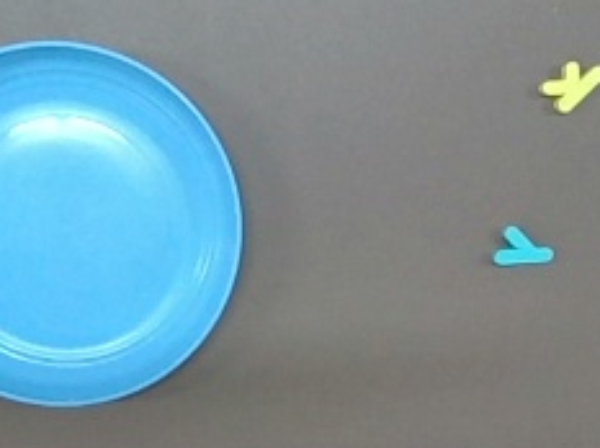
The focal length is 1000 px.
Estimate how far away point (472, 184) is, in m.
0.575
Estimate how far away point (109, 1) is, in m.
0.540
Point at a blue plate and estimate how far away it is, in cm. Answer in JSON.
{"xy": [52, 191], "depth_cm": 55.1}
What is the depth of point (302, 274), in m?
0.577
